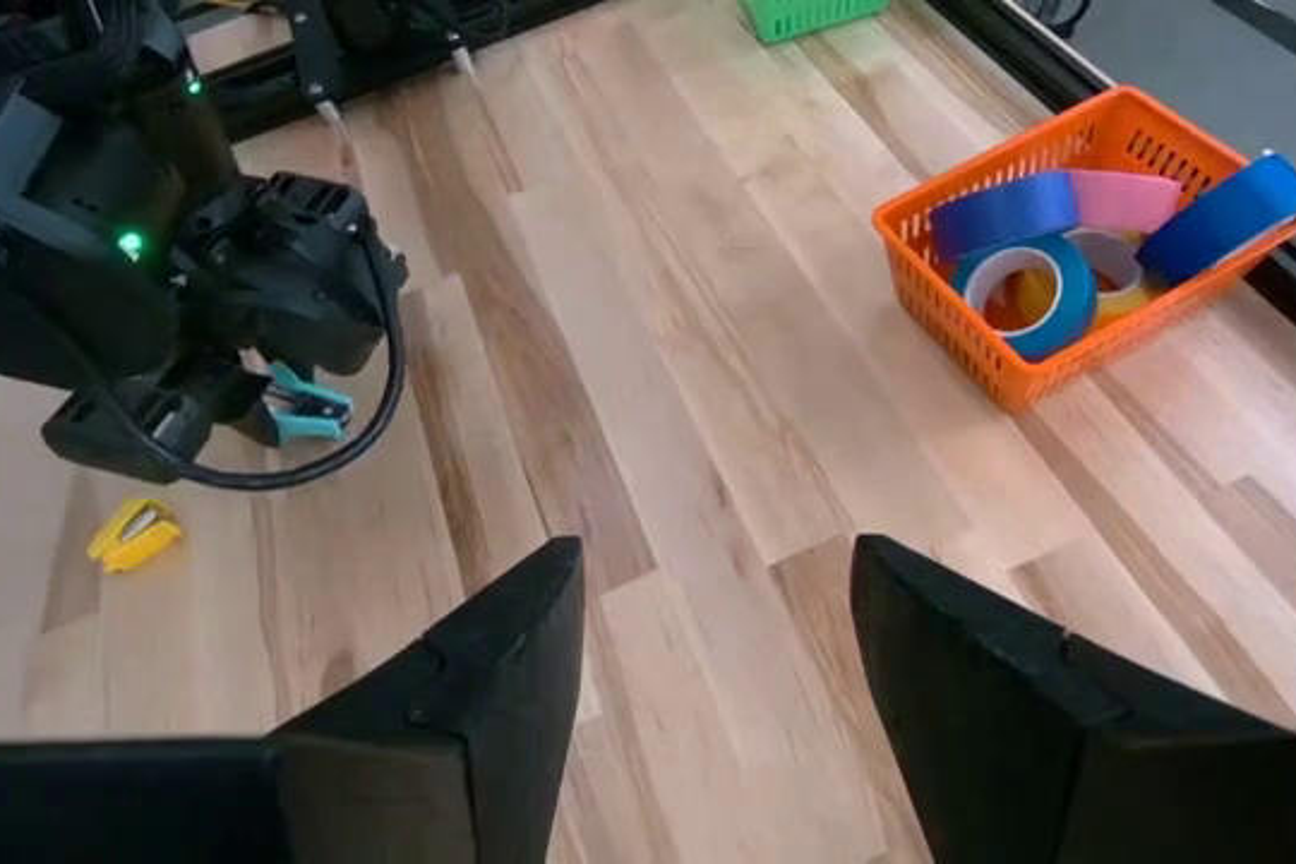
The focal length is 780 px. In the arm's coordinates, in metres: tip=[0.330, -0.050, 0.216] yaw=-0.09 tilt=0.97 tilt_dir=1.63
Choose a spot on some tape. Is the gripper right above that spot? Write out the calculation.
Tape: at (1261, 195)
Where the gripper would land: (807, 808)
Gap right in the image ≈ 0.202 m
Gap up in the image ≈ 0.200 m
Image right, in the arm's axes = (cos(yaw), sin(yaw)) = (cos(-0.09), sin(-0.09)) = (0.996, -0.090)
Image up, in the arm's axes = (-sin(yaw), cos(yaw)) = (0.090, 0.996)
Move = gap right × image right + gap up × image up = 0.202 × (0.996, -0.090) + 0.200 × (0.090, 0.996) = (0.219, 0.181) m
Target = tip + move = (0.330, -0.050) + (0.219, 0.181) = (0.549, 0.131) m
Length of the move = √(0.219² + 0.181²) = 0.284 m
Lined up (within 0.02 m)? 0.284 ≥ 0.02, so no
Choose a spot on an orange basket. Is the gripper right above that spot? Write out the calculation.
Orange basket: at (1117, 133)
Where the gripper would land: (807, 808)
Gap right in the image ≈ 0.188 m
Gap up in the image ≈ 0.296 m
Image right, in the arm's axes = (cos(yaw), sin(yaw)) = (cos(-0.09), sin(-0.09)) = (0.996, -0.090)
Image up, in the arm's axes = (-sin(yaw), cos(yaw)) = (0.090, 0.996)
Move = gap right × image right + gap up × image up = 0.188 × (0.996, -0.090) + 0.296 × (0.090, 0.996) = (0.214, 0.278) m
Target = tip + move = (0.330, -0.050) + (0.214, 0.278) = (0.544, 0.228) m
Length of the move = √(0.214² + 0.278²) = 0.351 m
Lined up (within 0.02 m)? 0.351 ≥ 0.02, so no
